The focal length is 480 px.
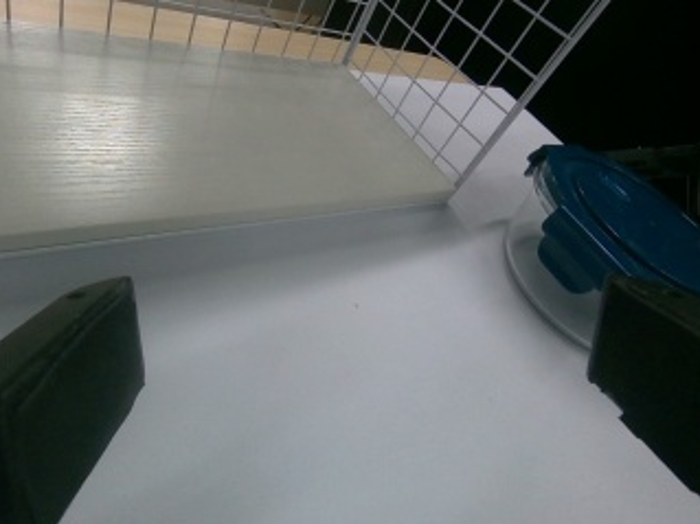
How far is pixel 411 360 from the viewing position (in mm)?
231

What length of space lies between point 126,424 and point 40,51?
0.672 ft

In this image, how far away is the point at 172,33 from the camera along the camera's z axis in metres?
0.312

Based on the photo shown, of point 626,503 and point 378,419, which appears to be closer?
point 378,419

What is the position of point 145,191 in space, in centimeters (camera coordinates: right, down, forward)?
(-9.2, -3.2, 20.8)

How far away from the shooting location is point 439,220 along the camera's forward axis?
0.328m

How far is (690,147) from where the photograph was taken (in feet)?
1.124

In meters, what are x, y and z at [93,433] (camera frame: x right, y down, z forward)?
(-0.040, 0.026, 0.071)

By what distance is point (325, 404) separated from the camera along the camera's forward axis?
19.3 centimetres

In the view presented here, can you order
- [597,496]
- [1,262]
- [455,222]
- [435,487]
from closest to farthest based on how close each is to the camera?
[1,262], [435,487], [597,496], [455,222]

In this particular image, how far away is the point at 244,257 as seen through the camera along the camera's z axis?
0.738 feet

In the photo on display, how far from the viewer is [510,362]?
0.263 m

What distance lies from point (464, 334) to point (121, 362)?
0.210m

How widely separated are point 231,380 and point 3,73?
0.605 ft

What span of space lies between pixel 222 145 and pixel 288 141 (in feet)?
0.149

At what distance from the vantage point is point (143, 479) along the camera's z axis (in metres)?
0.145

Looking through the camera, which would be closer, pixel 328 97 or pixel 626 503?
pixel 626 503

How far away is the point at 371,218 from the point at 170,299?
0.141m

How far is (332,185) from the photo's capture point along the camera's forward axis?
0.275m

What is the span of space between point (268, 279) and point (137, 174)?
0.077 metres

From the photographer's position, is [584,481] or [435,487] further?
[584,481]

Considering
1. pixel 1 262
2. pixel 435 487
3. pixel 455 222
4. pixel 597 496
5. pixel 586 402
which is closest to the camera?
pixel 1 262

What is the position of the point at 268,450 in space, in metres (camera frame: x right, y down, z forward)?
(-0.030, 0.068, 0.170)
